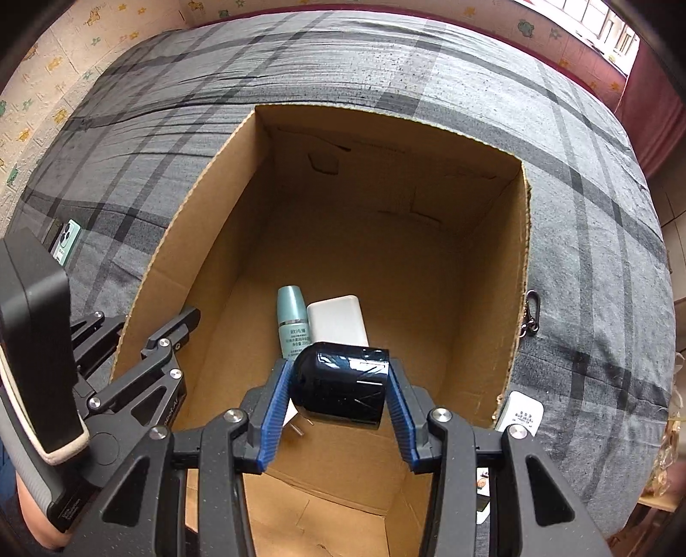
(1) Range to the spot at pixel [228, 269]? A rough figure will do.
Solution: About 23cm
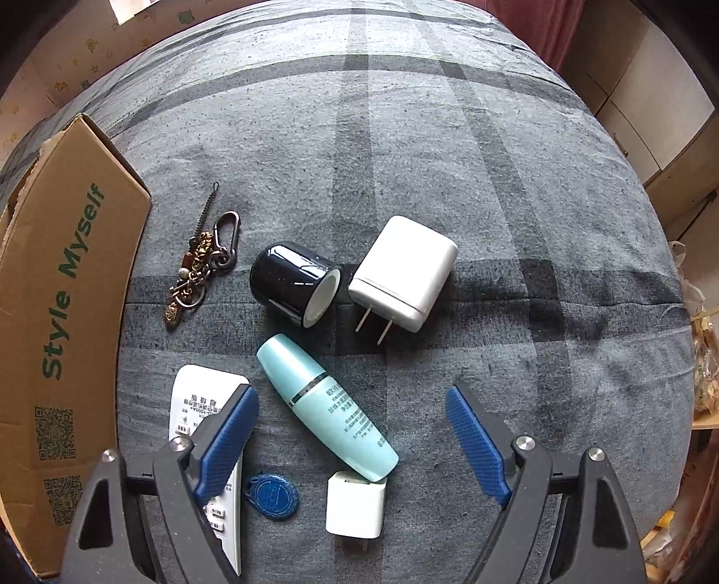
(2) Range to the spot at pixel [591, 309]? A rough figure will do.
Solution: About 14cm
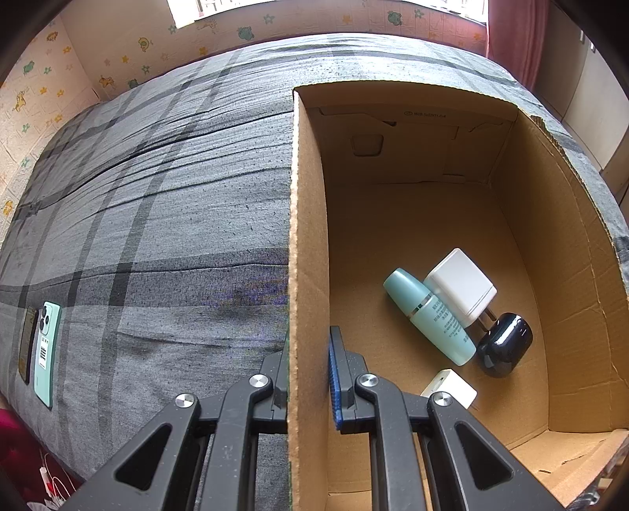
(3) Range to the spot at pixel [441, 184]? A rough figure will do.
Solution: About 22cm
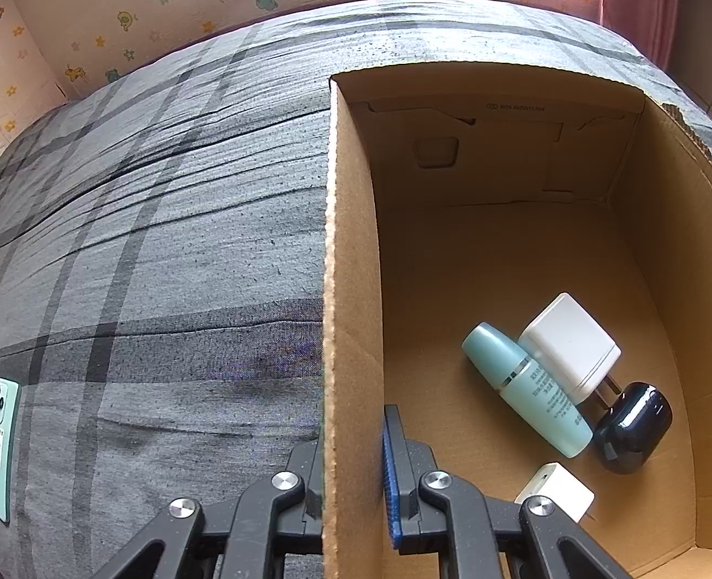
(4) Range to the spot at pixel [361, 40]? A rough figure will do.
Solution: About 46cm
